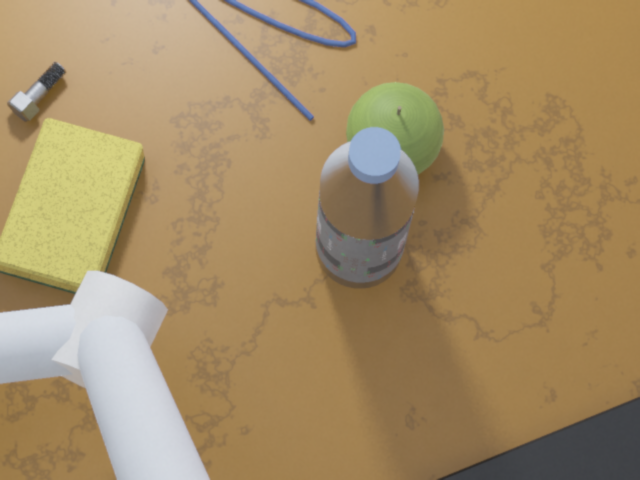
Estimate how far from the lens the bolt at x=35, y=93 is. (in cm) Leave out the unit. Answer: 105.2
What's the 3D distance the sponge at x=69, y=205 to the bolt at x=35, y=93 in cm? Leave out the unit. Answer: 9.2
Distance of point x=365, y=432 from the lens in cm? Leave out the unit. Answer: 99.7
Find the depth of the sponge at x=69, y=205. (in cm) Leave out the unit. Answer: 101.5
Less than 50 centimetres between the lens and the bottle at x=365, y=209? Answer: No.
How far back from the lens is point x=573, y=466 in cm? Leave out the unit. Answer: 98.2
Point x=392, y=106 is how far from the camera in cm? Leave out the unit. Answer: 100.5
What distance is point x=629, y=275 from the camera at in cm? Leave out the unit. Answer: 103.7
